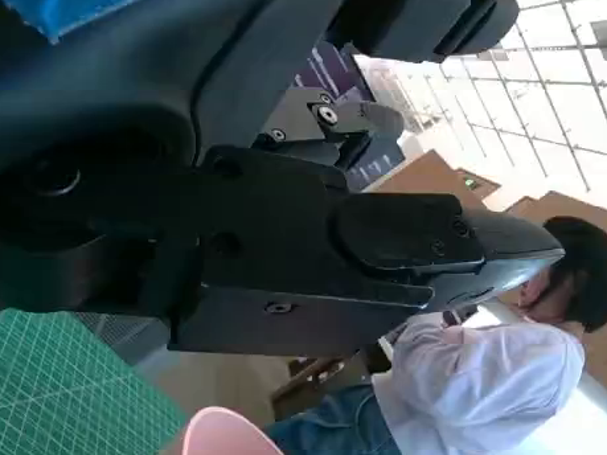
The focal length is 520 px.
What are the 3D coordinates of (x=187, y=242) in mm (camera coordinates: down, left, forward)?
(2, 14, 67)

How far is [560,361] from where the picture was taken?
0.874 m

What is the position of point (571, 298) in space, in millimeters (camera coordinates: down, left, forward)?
(137, -518, 960)

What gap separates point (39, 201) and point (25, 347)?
0.353 m

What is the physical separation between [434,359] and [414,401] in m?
0.084

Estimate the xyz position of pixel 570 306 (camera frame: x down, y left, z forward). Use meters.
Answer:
(0.153, -0.517, 0.963)

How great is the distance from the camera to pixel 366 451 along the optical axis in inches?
37.13

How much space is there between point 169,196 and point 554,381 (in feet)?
3.148

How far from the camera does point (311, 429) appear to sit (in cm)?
99.0

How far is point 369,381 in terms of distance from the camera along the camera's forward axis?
104.9 centimetres

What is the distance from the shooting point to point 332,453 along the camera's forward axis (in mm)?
955

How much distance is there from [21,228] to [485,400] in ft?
3.057

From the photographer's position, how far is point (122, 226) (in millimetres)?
63

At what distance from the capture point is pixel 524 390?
2.850 feet

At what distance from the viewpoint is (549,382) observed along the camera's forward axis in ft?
2.847

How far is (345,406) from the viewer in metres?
1.011

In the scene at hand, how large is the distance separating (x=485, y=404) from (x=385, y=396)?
194 millimetres
